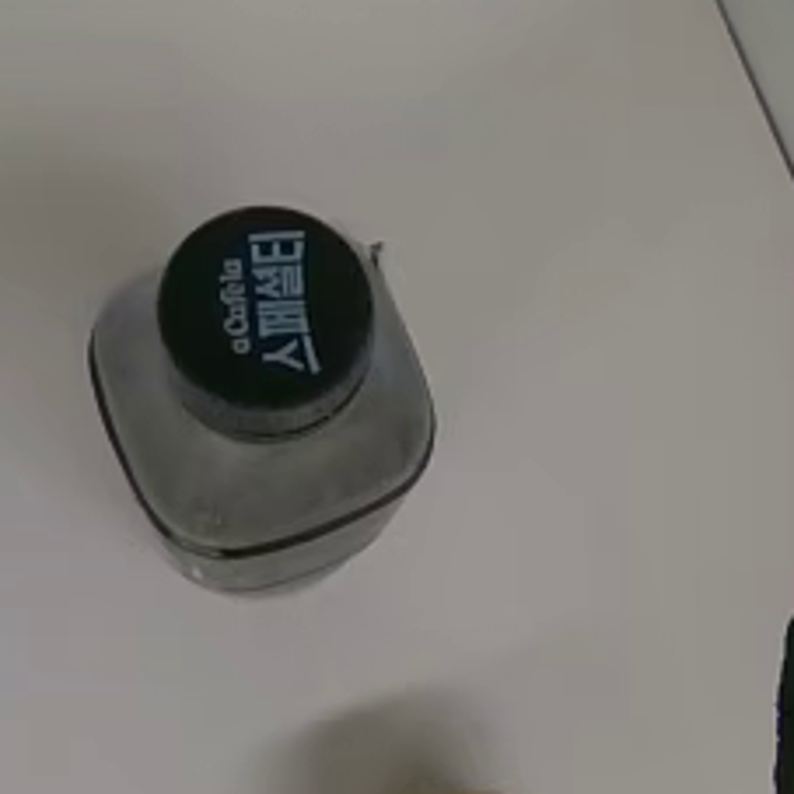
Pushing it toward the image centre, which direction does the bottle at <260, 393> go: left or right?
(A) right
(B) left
A
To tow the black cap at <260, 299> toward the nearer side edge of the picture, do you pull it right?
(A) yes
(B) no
B
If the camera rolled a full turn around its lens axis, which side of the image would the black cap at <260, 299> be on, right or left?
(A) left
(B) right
A
